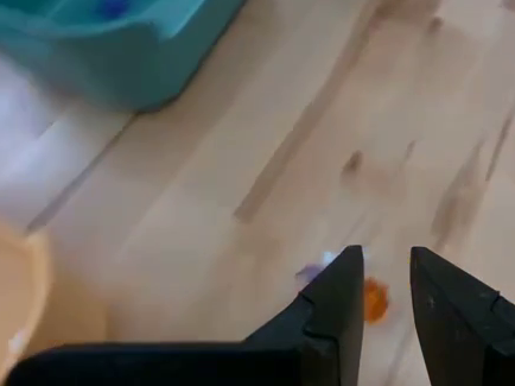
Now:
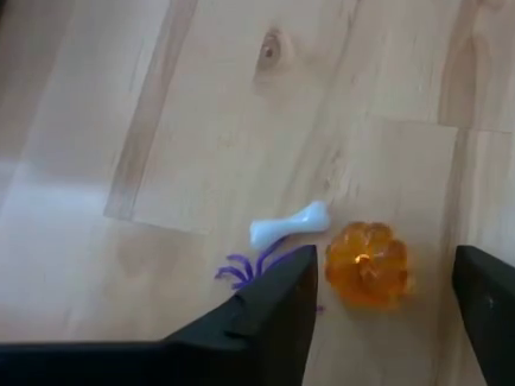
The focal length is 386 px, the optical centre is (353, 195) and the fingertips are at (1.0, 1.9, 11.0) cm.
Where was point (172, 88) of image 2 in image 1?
[291, 164]
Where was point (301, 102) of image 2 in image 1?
[364, 196]
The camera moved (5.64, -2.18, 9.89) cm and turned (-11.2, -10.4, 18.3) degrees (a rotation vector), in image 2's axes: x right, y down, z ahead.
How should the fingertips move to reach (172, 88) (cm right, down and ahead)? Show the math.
In image 1: (291, 164)
Lens distortion: small
Corrected for the turn = (291, 164) rotated by (11.2, 10.4, -18.3) degrees = (341, 99)
Disparity in x = 341 - 172 = 169 px
Pixels from centre = 341 - 353 = -12 px
Depth = (focal length * move right - pixels from centre * move ahead) / disparity = (386 * 5.64 - (-12) * 9.89) / 169 = (2177.04 - (-118.68)) / 169 = 2295.72 / 169 = 13.6 cm
Right of the camera = (x - centre x) * depth / focal length = (172 - 353) * 13.6 / 386 = -6.4 cm
Down from the camera = (y - centre y) * depth / focal length = (88 - 195) * 13.6 / 386 = -3.8 cm
Offset = (right, down, depth) - fingertips = (-6.4, -3.8, 13.6) - (1.0, 1.9, 11.0) = (-7.4, -5.7, 2.6) cm
Between the fingers? no
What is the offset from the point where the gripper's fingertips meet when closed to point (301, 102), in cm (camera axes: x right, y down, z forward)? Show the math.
In image 1: (364, 196)
Lens distortion: small
Corrected for the turn = (364, 196) rotated by (11.2, 10.4, -18.3) degrees = (423, 105)
Disparity in x = 423 - 301 = 122 px
Pixels from centre = 423 - 353 = 70 px
Depth = (focal length * move right - pixels from centre * move ahead) / disparity = (386 * 5.64 - 70 * 9.89) / 122 = (2177.04 - 692.3) / 122 = 1484.74 / 122 = 12.2 cm
Right of the camera = (x - centre x) * depth / focal length = (301 - 353) * 12.2 / 386 = -1.6 cm
Down from the camera = (y - centre y) * depth / focal length = (102 - 195) * 12.2 / 386 = -2.9 cm
Offset = (right, down, depth) - fingertips = (-1.6, -2.9, 12.2) - (1.0, 1.9, 11.0) = (-2.6, -4.8, 1.2) cm
Between the fingers? no
